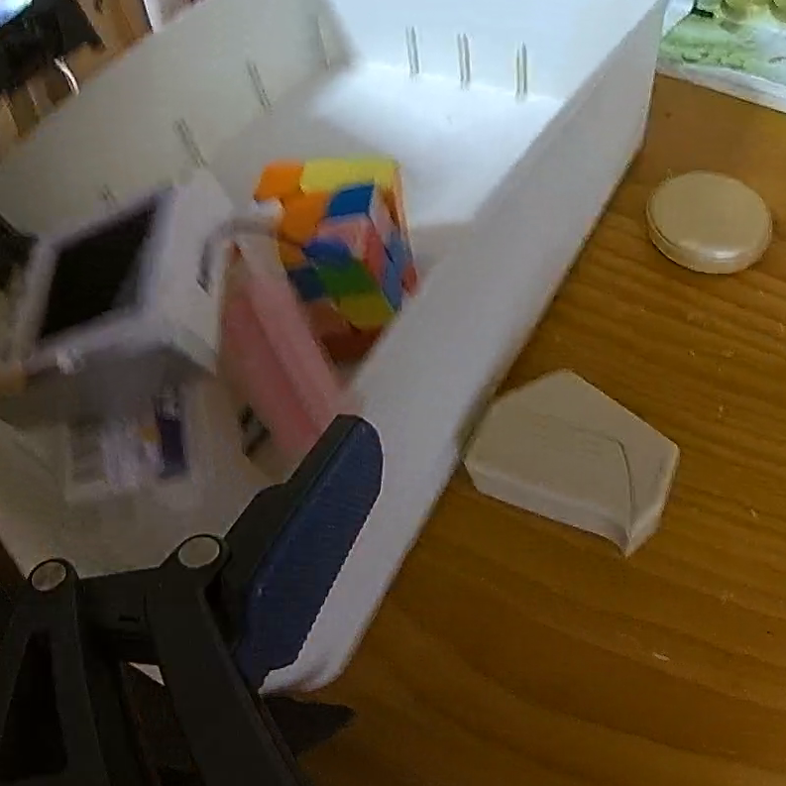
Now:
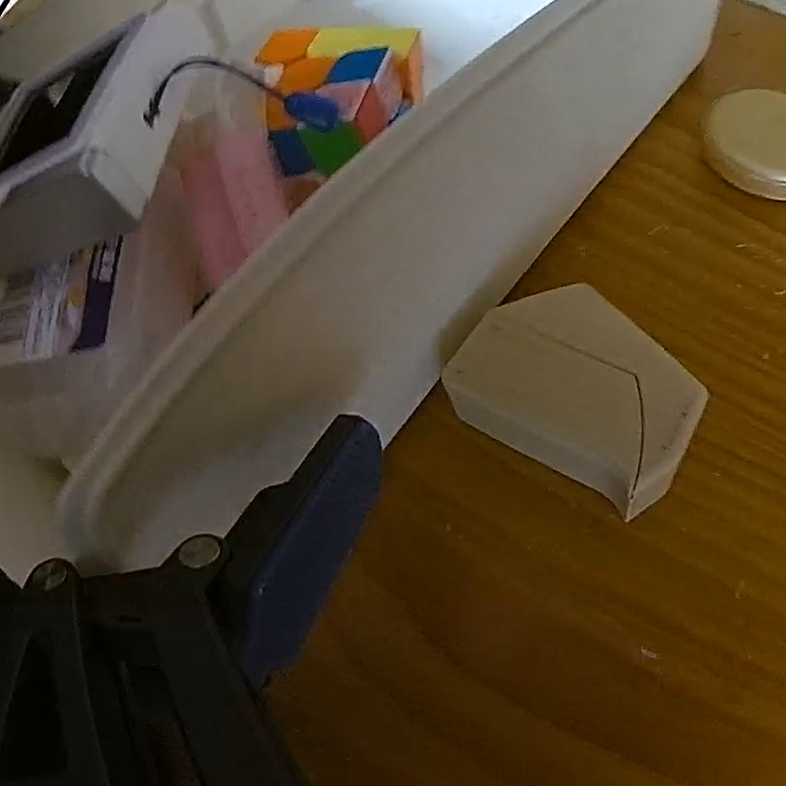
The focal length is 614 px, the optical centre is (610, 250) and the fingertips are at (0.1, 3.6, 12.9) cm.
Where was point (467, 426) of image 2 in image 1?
[487, 497]
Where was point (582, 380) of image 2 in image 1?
[578, 450]
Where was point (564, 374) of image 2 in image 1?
[563, 447]
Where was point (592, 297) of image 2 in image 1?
[574, 380]
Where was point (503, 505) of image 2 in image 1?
[525, 556]
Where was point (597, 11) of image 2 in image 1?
[563, 139]
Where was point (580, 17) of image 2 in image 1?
[551, 149]
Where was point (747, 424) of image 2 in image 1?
[714, 467]
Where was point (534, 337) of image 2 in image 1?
[533, 419]
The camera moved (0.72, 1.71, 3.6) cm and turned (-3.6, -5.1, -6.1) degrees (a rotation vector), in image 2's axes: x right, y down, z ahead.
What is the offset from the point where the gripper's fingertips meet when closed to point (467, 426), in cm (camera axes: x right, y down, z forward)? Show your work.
In image 1: (487, 497)
Lens distortion: too large to triangulate
Depth ≈ 15.9 cm
Right of the camera ≈ -3.9 cm
Down from the camera ≈ 4.8 cm
From the fingertips = (right, down, depth) − fingertips = (-3.9, 4.8, 15.9) − (0.1, 3.6, 12.9) = (-4.0, 1.2, 3.0) cm
Would closing now pinch that exact spot? no
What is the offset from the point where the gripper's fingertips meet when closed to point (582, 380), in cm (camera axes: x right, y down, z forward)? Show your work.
In image 1: (578, 450)
Lens distortion: small
With the camera's turn undone = (578, 450) rotated by (3.6, 5.1, 6.1) degrees = (614, 406)
Parallax in x = 614 − 582 = 32 px
Pixels from centre = 614 − 610 = 4 px
Depth = (focal length × move right − pixels from centre × move ahead) / parallax = (614 × 0.72 − 4 × 3.6) / 32 = (442.08 − 14.4) / 32 = 427.68 / 32 = 13.4 cm
Right of the camera = (x − centre x) × depth / focal length = (582 − 610) × 13.4 / 614 = -0.6 cm
Down from the camera = (y − centre y) × depth / focal length = (380 − 250) × 13.4 / 614 = 2.8 cm
From the fingertips = (right, down, depth) − fingertips = (-0.6, 2.8, 13.4) − (0.1, 3.6, 12.9) = (-0.7, -0.8, 0.5) cm
Would closing now pinch that exact spot? maybe
